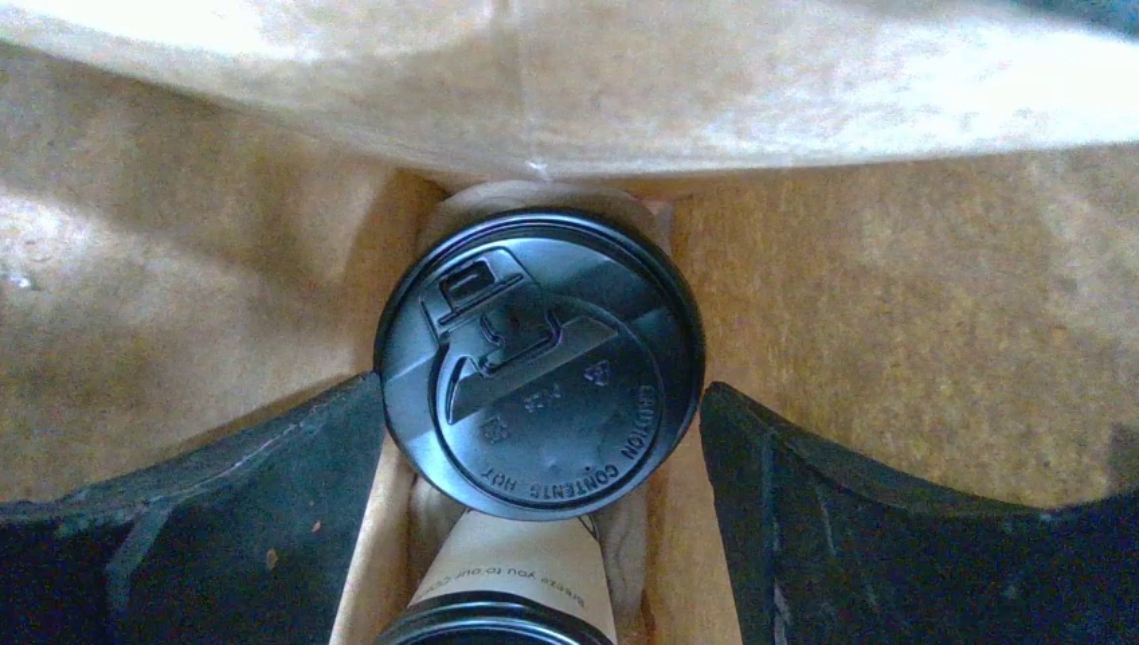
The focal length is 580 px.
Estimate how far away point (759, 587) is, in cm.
10.3
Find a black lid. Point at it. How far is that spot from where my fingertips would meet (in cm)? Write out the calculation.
Where the fingertips would meet: at (540, 389), depth ≈ 14.9 cm
Black lid: at (539, 341), depth ≈ 14.3 cm
Forward = object depth - fingertip depth = 14.3 - 14.9 = -0.6 cm
Right of the fingertips ≈ 0.0 cm
Down from the fingertips ≈ -1.2 cm
Total distance = √(forward² + right² + down²) = √((-0.6)² + 0.0² + (-1.2)²) = 1.3 cm
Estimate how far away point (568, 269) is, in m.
0.140
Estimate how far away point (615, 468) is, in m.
0.149
